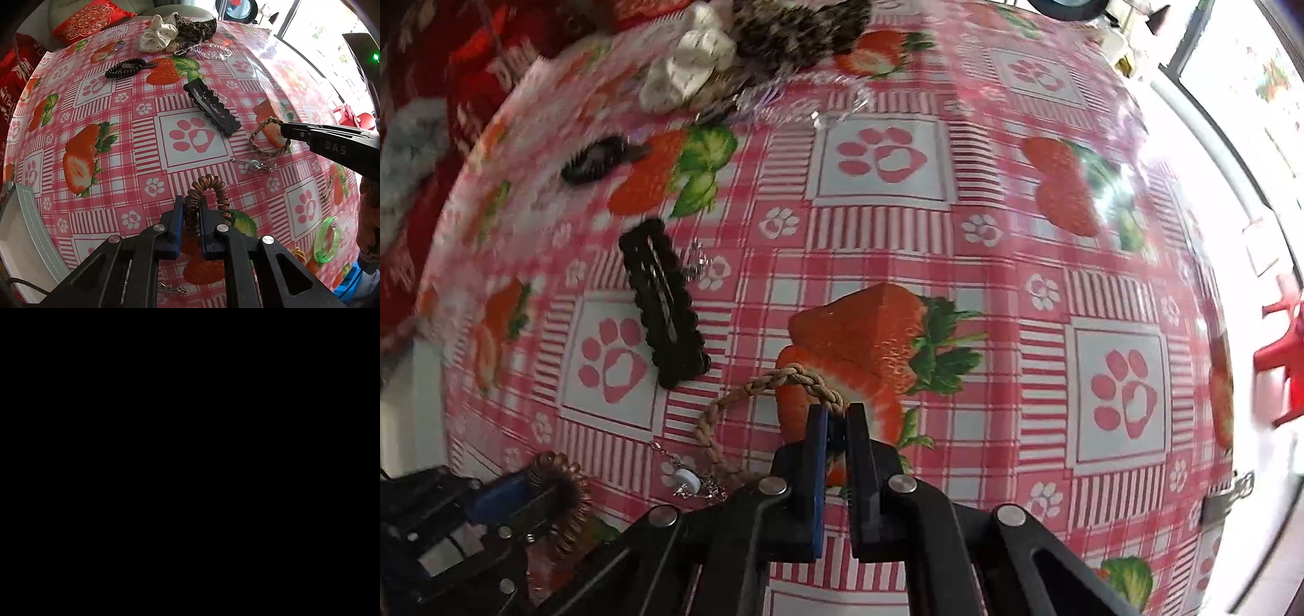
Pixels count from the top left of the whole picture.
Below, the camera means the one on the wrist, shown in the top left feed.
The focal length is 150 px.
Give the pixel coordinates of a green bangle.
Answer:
[326,239]

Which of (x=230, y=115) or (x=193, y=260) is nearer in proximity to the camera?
(x=193, y=260)

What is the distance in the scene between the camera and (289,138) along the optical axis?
5.83 inches

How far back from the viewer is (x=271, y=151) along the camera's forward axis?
0.531 ft

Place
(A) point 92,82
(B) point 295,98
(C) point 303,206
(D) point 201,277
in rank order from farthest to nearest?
(B) point 295,98 → (A) point 92,82 → (C) point 303,206 → (D) point 201,277

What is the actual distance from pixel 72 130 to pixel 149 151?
12.1cm

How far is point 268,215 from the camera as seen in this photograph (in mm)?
138

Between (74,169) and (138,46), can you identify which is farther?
(138,46)

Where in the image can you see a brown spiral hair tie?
(215, 187)

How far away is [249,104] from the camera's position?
181 millimetres

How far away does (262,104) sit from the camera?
0.604ft

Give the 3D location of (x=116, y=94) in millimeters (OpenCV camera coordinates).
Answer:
(-103, -93, 166)

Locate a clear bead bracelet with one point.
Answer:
(214, 53)

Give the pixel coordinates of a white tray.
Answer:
(23, 237)

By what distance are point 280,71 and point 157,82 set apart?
0.844 ft

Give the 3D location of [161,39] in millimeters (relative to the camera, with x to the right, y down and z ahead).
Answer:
(-52, -207, 179)

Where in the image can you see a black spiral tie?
(125, 69)

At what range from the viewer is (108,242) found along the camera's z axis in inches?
2.43

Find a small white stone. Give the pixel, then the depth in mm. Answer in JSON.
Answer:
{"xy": [255, 165], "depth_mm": 146}

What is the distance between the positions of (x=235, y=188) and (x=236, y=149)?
0.141 feet

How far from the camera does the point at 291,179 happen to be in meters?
0.153

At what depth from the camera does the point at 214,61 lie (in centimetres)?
20.6

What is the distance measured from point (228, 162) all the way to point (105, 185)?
0.435 ft
